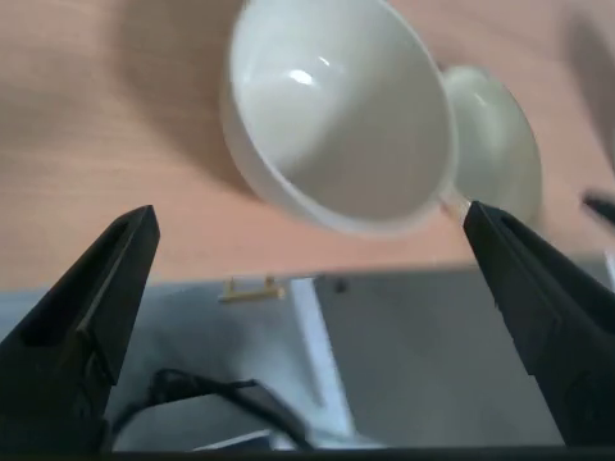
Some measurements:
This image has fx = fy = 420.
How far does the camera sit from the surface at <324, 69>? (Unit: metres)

Its depth is about 0.267 m.

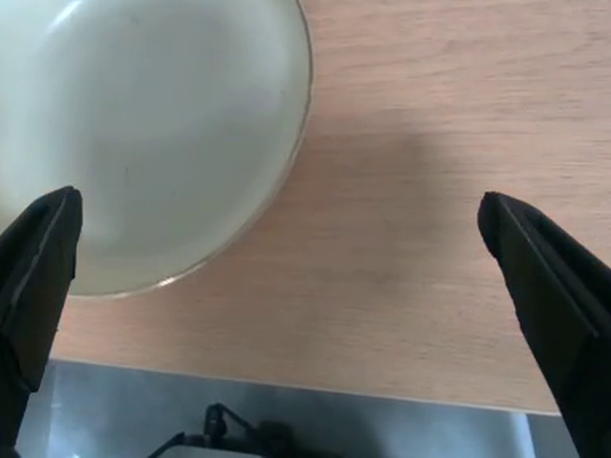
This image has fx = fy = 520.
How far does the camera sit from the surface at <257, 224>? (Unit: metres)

Its depth is about 0.197 m.

